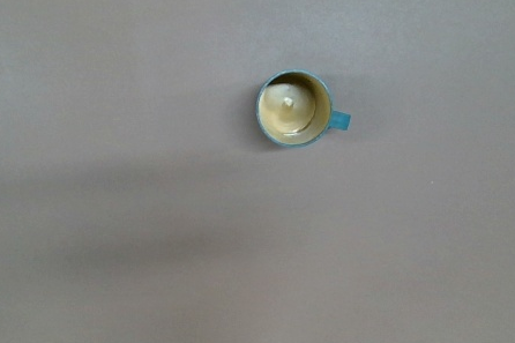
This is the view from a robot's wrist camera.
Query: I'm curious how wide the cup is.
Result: 9.2 cm
